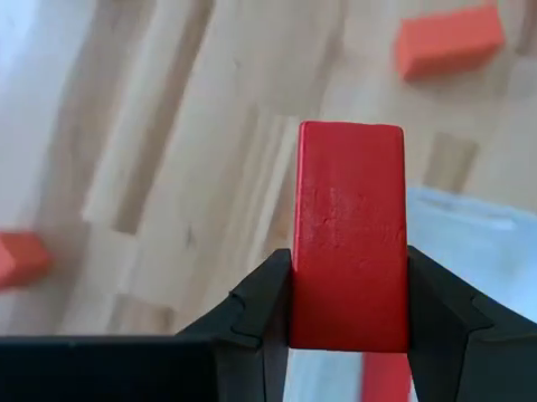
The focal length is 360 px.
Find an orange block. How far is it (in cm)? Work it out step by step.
Position in the image: (446, 44)
Opposite edges: (395, 53), (502, 32)
Span in pixels = √((502 - 395)² + (53 - 32)²) = 109 px
True span ≈ 6.7 cm
Distance from the camera = focal length · true span / span in pixels = 360 · 6.7 / 109 = 22.1 cm
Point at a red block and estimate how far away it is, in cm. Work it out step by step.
Position in the image: (349, 308)
Opposite edges: (348, 349), (357, 124)
Span in pixels = √((357 - 348)² + (349 - 124)²) = 225 px
True span ≈ 5.8 cm
Distance from the camera = focal length · true span / span in pixels = 360 · 5.8 / 225 = 9.3 cm
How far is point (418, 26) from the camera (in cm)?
23.1
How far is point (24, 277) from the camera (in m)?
0.24
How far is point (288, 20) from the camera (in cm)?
26.2
